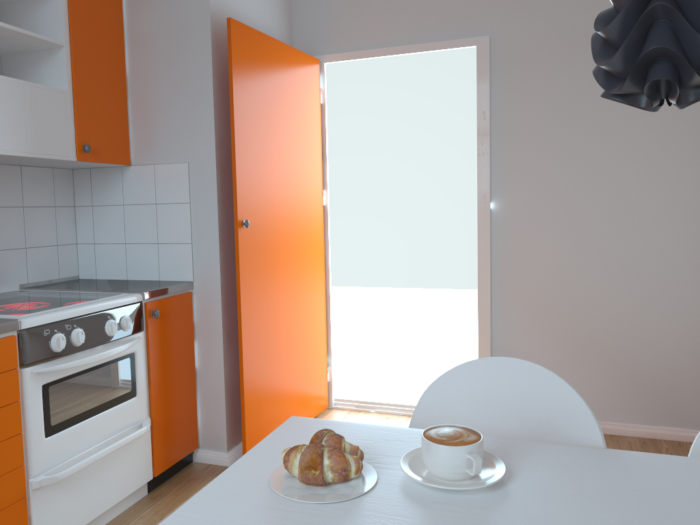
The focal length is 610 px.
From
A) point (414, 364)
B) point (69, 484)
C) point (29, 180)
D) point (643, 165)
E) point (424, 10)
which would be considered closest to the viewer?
point (69, 484)

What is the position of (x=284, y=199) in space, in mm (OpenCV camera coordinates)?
(-240, -284, 3083)

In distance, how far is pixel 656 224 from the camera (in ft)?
9.72

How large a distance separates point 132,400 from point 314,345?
121 centimetres

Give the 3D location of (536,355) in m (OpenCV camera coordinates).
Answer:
(1.09, 0.53, 3.21)

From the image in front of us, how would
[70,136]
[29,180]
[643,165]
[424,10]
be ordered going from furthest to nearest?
[424,10] > [643,165] > [29,180] > [70,136]

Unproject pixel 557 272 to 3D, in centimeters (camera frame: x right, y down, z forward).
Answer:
(117, 9, 314)

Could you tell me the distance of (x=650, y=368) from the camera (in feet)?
9.92

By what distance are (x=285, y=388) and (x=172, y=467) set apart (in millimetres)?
671

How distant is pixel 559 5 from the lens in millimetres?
3032

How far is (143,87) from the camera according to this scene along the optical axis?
2834 mm

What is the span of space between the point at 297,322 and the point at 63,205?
51.2 inches

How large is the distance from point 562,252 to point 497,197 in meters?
0.44

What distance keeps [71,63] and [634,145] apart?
8.61 feet

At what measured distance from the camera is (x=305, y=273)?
330cm

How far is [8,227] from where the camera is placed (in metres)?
2.66

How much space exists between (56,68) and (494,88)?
2103 mm

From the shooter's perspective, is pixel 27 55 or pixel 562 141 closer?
pixel 27 55

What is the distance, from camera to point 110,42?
2.74 m

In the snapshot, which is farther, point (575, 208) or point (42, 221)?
point (575, 208)

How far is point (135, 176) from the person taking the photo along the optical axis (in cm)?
289

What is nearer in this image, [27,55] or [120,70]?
[27,55]

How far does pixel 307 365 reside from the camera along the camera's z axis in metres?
3.33
